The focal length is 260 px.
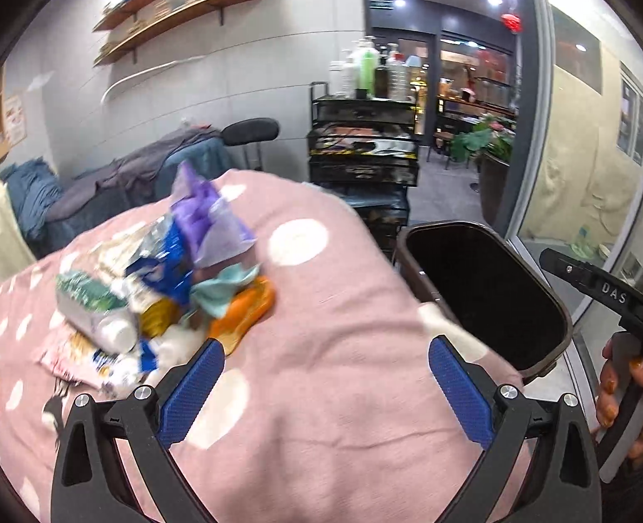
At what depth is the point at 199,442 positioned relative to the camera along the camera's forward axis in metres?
0.124

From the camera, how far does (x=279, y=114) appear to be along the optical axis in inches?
46.30

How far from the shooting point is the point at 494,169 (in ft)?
5.043

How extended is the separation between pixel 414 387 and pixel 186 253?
21.3 cm

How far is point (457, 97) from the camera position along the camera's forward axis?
10.086 ft

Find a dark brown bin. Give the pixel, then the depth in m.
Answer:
(450, 225), 0.415 m

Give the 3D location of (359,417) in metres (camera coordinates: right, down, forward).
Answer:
(0.022, 0.091, 0.129)

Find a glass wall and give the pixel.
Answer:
[576, 153]

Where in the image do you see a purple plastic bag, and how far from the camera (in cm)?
(205, 220), 23.0 cm

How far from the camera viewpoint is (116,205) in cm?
76.9

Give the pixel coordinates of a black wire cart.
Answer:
[363, 153]

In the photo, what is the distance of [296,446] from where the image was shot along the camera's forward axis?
0.372 ft

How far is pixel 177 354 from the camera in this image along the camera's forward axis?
0.187 metres

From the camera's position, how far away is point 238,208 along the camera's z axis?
32.8 cm

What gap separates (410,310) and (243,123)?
129.7 cm

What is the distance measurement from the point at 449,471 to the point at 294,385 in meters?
0.114

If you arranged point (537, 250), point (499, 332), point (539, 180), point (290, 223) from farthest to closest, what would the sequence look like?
point (537, 250) → point (539, 180) → point (499, 332) → point (290, 223)

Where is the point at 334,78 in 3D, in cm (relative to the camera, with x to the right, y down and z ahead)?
(4.6, -71.2, 80.9)

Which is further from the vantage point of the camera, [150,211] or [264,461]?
[150,211]

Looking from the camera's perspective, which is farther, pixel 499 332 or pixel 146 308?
pixel 499 332

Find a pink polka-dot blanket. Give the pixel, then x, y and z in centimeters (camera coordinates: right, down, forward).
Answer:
(326, 403), at (0.2, 8.6, 13.8)

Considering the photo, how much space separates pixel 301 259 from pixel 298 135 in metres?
1.196
